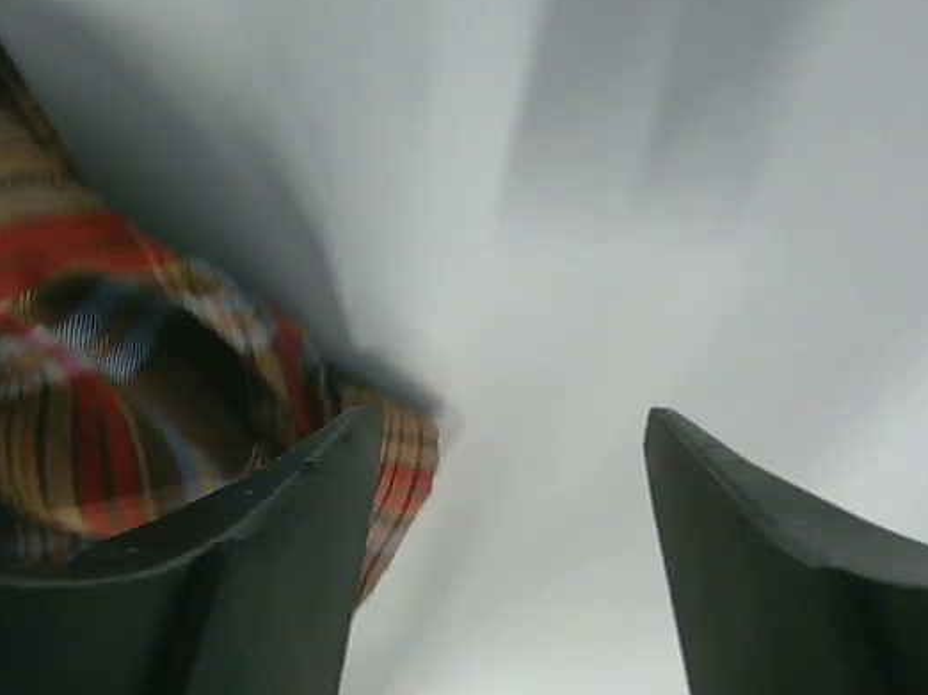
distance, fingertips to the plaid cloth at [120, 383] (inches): 5.3
